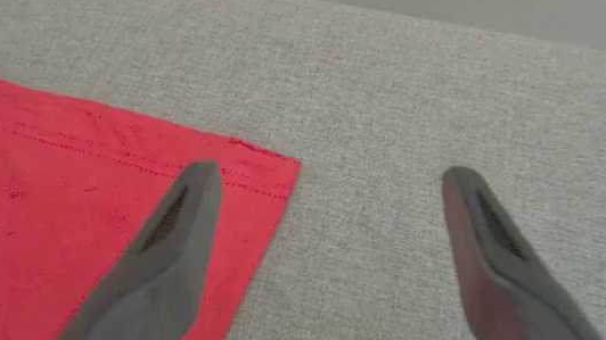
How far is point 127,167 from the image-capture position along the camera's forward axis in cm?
23.6

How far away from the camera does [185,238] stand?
0.293 feet

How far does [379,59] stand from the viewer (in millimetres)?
259

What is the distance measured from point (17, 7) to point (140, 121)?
0.321 feet

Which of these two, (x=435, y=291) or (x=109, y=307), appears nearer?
(x=109, y=307)

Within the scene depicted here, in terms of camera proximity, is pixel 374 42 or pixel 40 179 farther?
pixel 374 42

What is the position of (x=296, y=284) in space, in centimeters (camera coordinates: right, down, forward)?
(-0.2, 4.4, 21.7)

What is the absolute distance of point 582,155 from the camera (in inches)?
9.38

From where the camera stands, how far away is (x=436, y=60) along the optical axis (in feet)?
0.852

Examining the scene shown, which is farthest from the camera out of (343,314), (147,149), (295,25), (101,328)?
(295,25)

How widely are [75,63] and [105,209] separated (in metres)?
0.077

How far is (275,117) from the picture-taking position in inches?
9.68

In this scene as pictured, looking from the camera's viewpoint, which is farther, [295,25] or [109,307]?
[295,25]

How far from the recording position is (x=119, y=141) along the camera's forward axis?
24.1 centimetres

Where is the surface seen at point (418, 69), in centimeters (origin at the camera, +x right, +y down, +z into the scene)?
(5.4, -4.7, 25.7)

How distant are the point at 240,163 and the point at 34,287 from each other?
3.61 inches

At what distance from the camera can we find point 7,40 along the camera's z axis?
26.5 cm

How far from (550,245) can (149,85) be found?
0.184 m

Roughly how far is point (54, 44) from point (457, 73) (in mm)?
191

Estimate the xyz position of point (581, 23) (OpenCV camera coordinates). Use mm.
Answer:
(350, -184, 682)

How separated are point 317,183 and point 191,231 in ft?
0.471

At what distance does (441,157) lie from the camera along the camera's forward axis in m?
0.238

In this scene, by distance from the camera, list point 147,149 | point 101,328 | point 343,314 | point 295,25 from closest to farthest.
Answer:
point 101,328 → point 343,314 → point 147,149 → point 295,25
